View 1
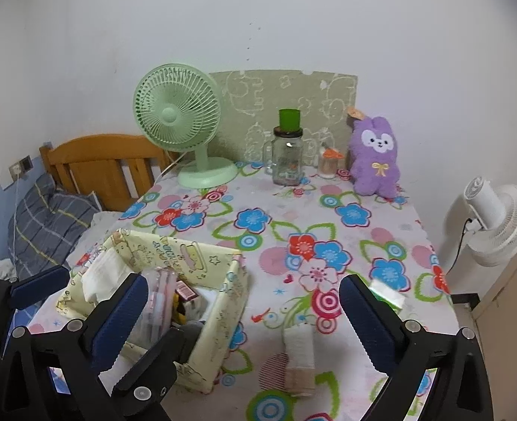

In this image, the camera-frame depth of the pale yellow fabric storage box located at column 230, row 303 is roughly 227mm.
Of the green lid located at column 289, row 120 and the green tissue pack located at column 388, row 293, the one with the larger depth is the green lid.
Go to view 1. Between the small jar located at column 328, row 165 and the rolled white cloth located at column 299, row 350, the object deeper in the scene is the small jar.
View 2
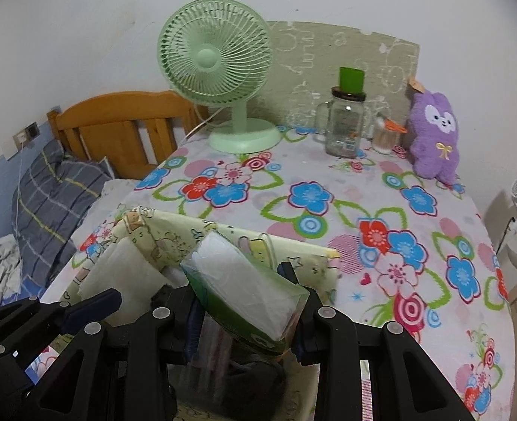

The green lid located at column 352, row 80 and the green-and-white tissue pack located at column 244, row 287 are 431mm apart.
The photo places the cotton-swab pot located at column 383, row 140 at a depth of 461mm.
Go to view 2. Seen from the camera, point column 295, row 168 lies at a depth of 426mm.
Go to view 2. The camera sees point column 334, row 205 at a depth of 349mm.
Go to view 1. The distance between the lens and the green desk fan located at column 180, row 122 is 443mm.
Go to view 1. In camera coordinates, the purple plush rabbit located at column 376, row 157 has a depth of 502mm.
